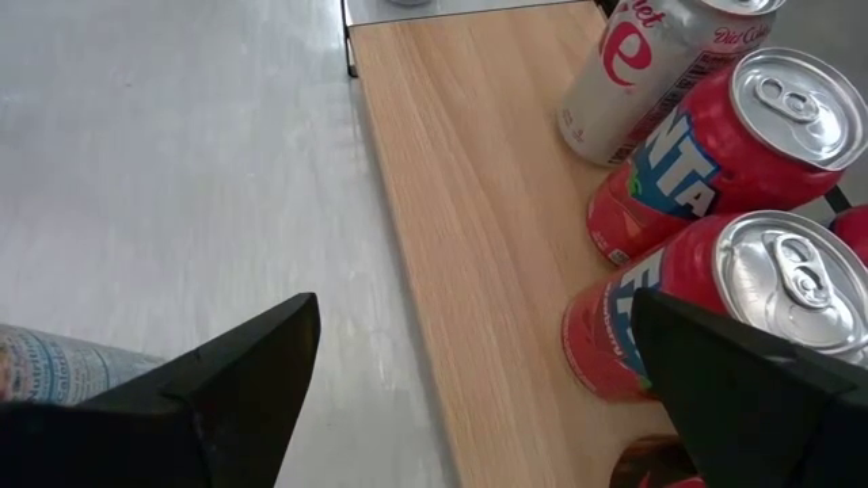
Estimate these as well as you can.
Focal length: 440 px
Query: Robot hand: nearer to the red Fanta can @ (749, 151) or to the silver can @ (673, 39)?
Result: red Fanta can
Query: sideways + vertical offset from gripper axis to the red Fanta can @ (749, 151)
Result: right: 113 mm / up: 30 mm
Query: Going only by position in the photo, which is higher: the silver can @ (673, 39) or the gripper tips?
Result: the silver can @ (673, 39)
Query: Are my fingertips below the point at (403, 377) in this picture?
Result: no
